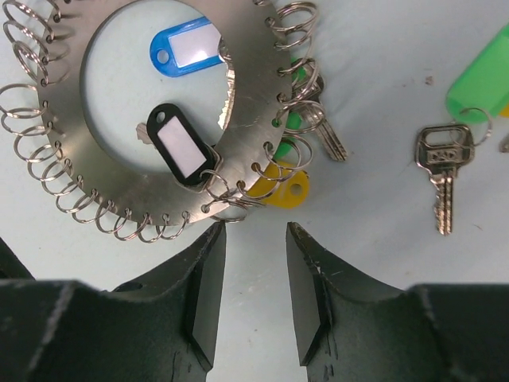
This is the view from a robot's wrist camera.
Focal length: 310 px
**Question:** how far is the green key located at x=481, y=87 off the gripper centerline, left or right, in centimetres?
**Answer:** Estimate: 10 cm right.

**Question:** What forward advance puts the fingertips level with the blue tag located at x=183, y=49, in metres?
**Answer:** About 0.07 m along the axis.

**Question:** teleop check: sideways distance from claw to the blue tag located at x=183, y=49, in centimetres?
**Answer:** Approximately 4 cm left.

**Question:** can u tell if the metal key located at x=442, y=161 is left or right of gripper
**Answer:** Right, judging by the image.

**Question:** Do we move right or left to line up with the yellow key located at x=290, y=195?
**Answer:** Right, as far as I can tell.

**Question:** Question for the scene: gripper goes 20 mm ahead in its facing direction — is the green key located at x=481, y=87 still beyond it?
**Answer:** yep

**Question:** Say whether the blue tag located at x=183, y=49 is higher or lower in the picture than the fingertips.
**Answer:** In the picture, the blue tag located at x=183, y=49 appears higher than the fingertips.

